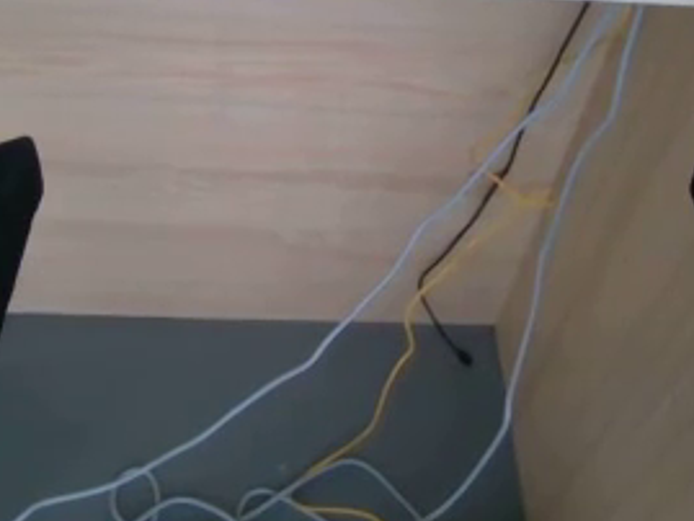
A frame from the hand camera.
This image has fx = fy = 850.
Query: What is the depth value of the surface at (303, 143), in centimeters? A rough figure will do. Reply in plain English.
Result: The distance between the lens and the surface at (303, 143) is 98 cm.
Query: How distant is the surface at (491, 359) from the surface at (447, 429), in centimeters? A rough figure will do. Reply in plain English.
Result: The actual distance between the surface at (447, 429) and the surface at (491, 359) is close to 13 cm.
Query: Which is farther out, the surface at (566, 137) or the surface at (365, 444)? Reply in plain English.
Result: Comparing the surface at (365, 444) and the surface at (566, 137), the more distant object is the surface at (365, 444).
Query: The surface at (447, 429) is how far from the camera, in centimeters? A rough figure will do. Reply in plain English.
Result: The z-distance from the camera to the surface at (447, 429) is 118 cm.
